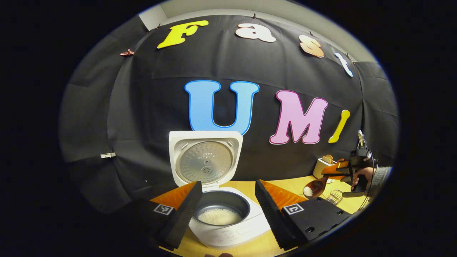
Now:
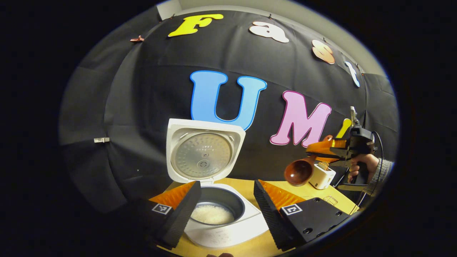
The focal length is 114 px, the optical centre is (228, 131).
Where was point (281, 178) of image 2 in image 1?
[284, 176]
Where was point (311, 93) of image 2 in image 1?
[304, 89]
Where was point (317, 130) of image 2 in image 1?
[315, 125]
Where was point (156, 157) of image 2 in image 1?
[162, 168]
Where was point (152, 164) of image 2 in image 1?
[158, 174]
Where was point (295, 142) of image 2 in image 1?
[295, 140]
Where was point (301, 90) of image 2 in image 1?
[294, 88]
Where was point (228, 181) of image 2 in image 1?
[234, 184]
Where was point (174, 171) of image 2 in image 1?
[180, 179]
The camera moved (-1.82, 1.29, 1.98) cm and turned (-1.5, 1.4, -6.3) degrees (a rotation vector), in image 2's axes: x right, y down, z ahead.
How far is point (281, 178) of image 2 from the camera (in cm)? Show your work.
Same point in image 1: (284, 176)
Lens distortion: too large to triangulate
Estimated depth: about 66.6 cm
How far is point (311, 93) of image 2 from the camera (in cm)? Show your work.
Same point in image 1: (304, 89)
Lens distortion: too large to triangulate
Estimated depth: about 46.2 cm
